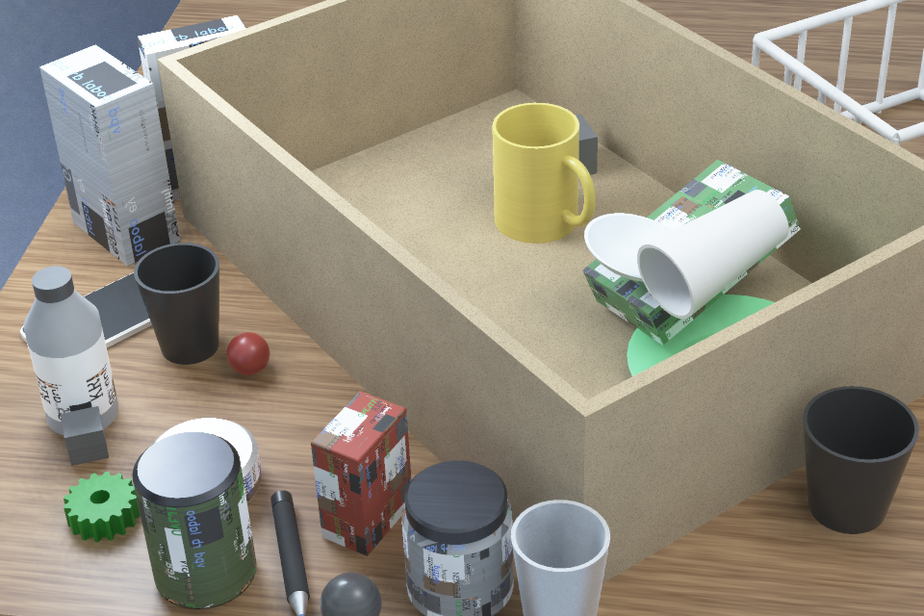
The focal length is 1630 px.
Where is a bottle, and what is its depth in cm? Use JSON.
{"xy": [68, 349], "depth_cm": 125.7}
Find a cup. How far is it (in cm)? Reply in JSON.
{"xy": [183, 311], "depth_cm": 133.3}
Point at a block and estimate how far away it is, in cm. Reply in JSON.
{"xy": [85, 435], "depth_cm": 126.9}
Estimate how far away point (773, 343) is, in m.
1.146
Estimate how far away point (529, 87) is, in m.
1.691
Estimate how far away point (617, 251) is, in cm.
135.0
